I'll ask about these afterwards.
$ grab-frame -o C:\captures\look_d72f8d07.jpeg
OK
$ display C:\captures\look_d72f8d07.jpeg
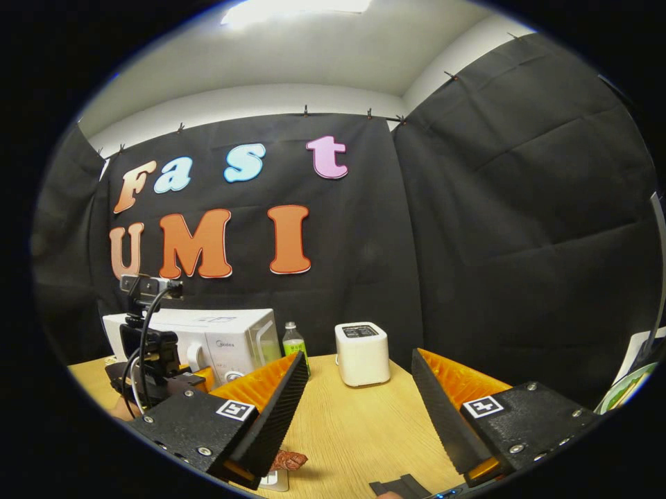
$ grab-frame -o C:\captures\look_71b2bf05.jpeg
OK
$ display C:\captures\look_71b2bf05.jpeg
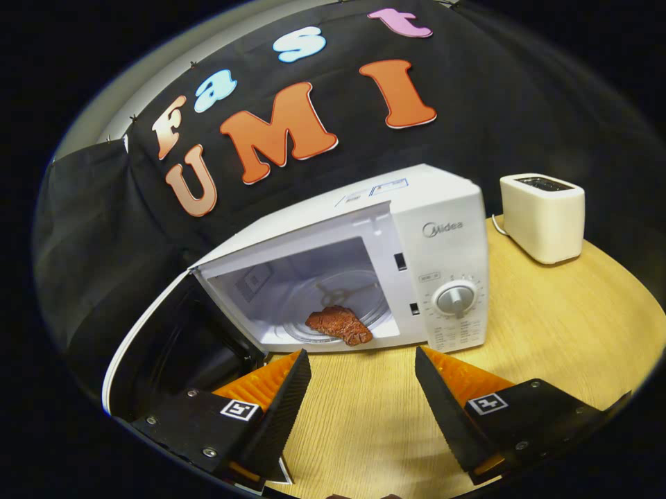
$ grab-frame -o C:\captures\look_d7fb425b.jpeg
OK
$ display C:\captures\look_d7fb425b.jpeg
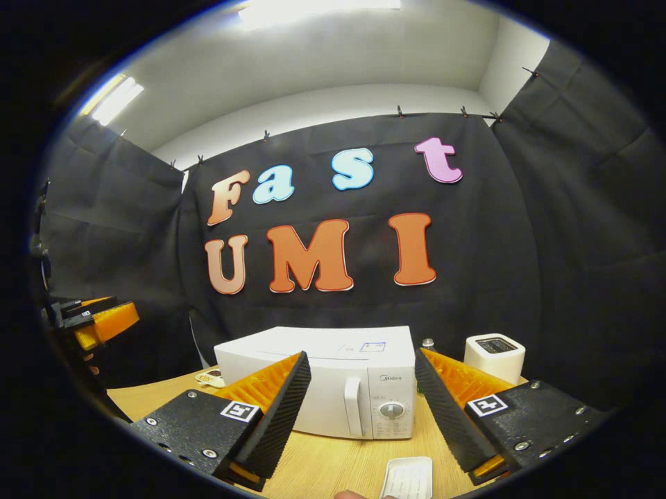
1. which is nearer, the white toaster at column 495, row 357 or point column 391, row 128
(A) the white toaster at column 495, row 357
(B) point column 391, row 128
(A)
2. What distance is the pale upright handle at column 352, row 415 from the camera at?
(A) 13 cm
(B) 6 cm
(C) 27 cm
(C)
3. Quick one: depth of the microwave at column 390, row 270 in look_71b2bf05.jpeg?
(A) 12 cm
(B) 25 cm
(B)
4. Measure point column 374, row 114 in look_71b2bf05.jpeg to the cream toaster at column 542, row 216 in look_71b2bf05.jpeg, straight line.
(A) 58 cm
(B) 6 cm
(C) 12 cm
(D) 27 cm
(A)
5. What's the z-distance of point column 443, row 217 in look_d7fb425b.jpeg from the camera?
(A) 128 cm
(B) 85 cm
(B)
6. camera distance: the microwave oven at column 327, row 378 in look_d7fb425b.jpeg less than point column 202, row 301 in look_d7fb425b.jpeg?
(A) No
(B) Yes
(B)
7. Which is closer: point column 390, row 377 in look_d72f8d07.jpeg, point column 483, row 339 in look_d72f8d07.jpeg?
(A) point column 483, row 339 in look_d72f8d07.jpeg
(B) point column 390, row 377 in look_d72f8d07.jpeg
(B)
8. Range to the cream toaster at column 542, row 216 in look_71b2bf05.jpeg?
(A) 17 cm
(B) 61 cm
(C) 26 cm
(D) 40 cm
(C)
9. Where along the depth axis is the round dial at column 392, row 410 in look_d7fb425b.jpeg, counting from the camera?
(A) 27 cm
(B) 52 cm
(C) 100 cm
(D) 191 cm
(A)
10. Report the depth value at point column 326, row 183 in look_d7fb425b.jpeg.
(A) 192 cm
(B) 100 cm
(B)
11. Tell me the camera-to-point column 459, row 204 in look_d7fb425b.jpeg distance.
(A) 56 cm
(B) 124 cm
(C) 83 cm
(C)
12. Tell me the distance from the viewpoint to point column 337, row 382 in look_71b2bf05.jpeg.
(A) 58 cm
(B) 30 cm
(B)
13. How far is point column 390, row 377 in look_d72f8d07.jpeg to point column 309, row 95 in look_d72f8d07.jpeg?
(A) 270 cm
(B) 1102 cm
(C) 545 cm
(A)
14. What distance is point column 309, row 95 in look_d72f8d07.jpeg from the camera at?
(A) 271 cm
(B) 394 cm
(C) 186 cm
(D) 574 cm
(C)
